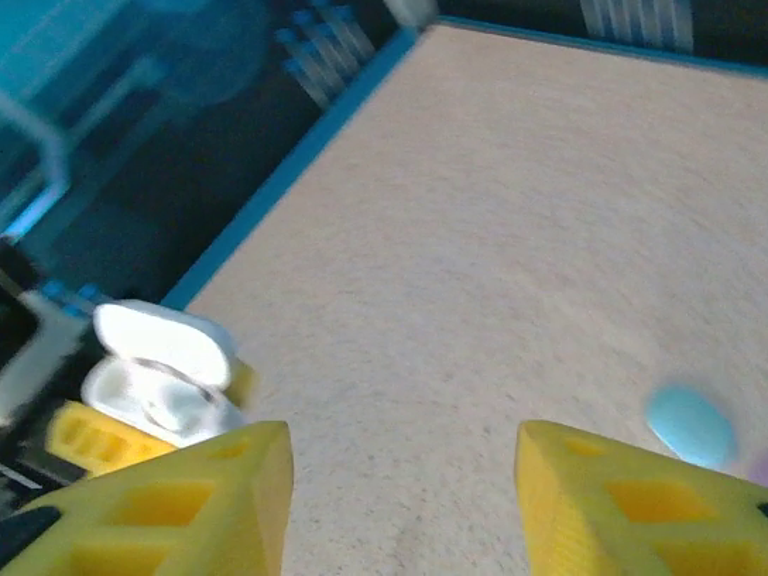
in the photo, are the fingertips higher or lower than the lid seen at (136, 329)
Lower
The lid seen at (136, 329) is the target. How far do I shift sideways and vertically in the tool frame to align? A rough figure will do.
Left 9 cm, then down 4 cm
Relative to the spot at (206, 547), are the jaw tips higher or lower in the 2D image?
Higher
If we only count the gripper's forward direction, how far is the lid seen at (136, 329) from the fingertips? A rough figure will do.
Roughly 9 cm
